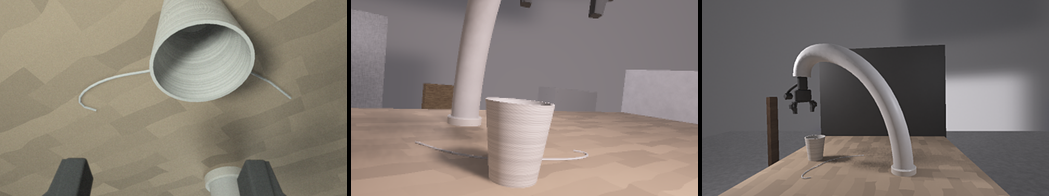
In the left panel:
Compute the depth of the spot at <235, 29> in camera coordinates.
7.9 in or so.
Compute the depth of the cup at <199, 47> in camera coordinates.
11.5 in or so.
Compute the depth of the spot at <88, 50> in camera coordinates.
12.8 in or so.
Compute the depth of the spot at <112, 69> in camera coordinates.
13.7 in or so.
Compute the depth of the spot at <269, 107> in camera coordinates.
16.5 in or so.
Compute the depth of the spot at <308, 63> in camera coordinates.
14.1 in or so.
